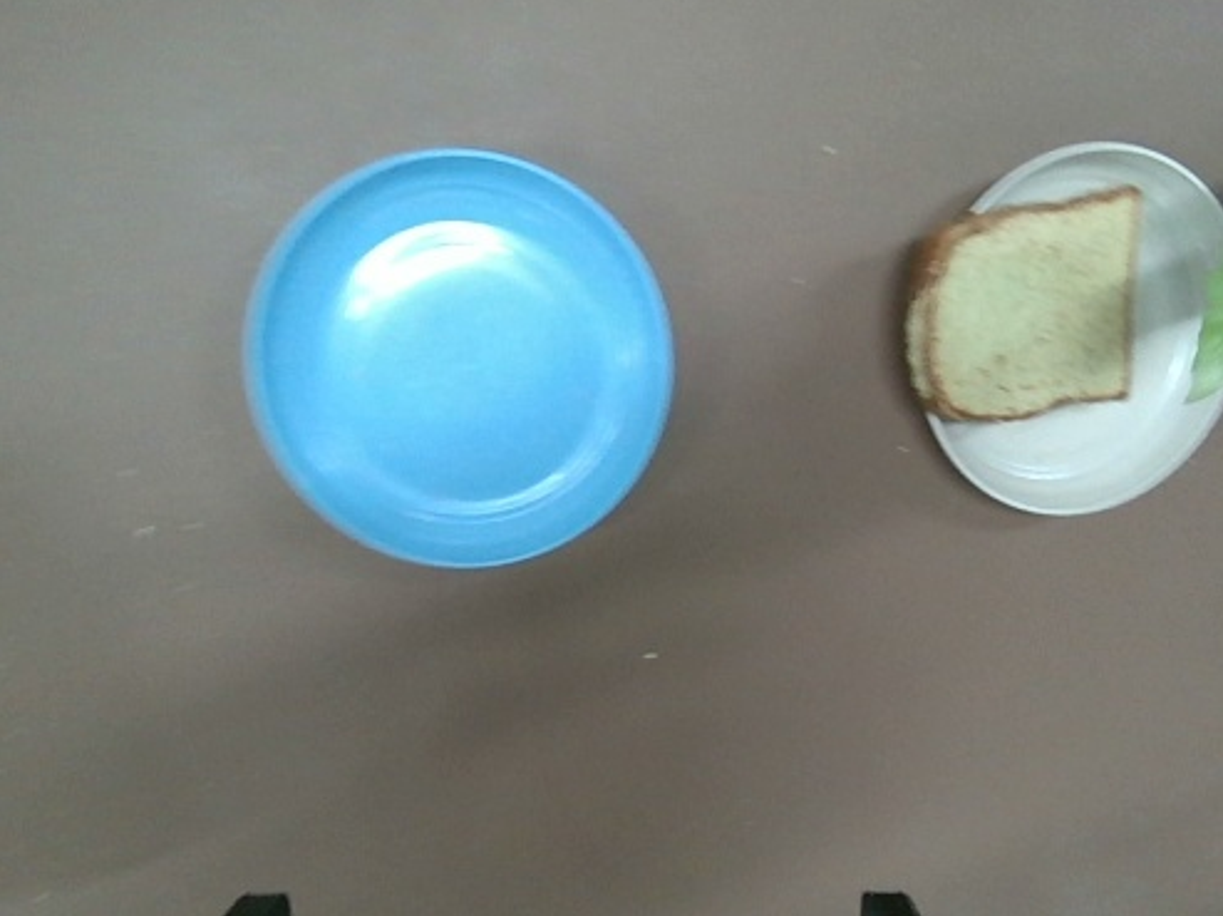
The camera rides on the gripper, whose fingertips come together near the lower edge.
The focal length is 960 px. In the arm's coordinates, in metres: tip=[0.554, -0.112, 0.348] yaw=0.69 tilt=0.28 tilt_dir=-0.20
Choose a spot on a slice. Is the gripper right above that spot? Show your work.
Slice: at (1020, 314)
Where the gripper would land: (494, 467)
Gap right in the picture ≈ 0.273 m
Gap up in the picture ≈ 0.070 m
Picture right, in the arm's axes = (cos(yaw), sin(yaw)) = (cos(0.69), sin(0.69)) = (0.771, 0.637)
Picture up, in the arm's axes = (-sin(yaw), cos(yaw)) = (-0.637, 0.771)
Move = gap right × picture right + gap up × picture up = 0.273 × (0.771, 0.637) + 0.070 × (-0.637, 0.771) = (0.166, 0.228) m
Target = tip + move = (0.554, -0.112) + (0.166, 0.228) = (0.720, 0.116) m
Length of the move = √(0.166² + 0.228²) = 0.282 m
Lined up (within 0.02 m)? 0.282 ≥ 0.02, so no
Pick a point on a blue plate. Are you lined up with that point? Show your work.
Blue plate: at (460, 333)
Where the gripper would land: (494, 467)
Gap right in the picture ≈ -0.013 m
Gap up in the picture ≈ 0.068 m
Picture right, in the arm's axes = (cos(yaw), sin(yaw)) = (cos(0.69), sin(0.69)) = (0.771, 0.637)
Picture up, in the arm's axes = (-sin(yaw), cos(yaw)) = (-0.637, 0.771)
Move = gap right × picture right + gap up × picture up = -0.013 × (0.771, 0.637) + 0.068 × (-0.637, 0.771) = (-0.053, 0.044) m
Target = tip + move = (0.554, -0.112) + (-0.053, 0.044) = (0.501, -0.068) m
Length of the move = √((-0.053)² + 0.044²) = 0.069 m
Lined up (within 0.02 m)? 0.069 ≥ 0.02, so no
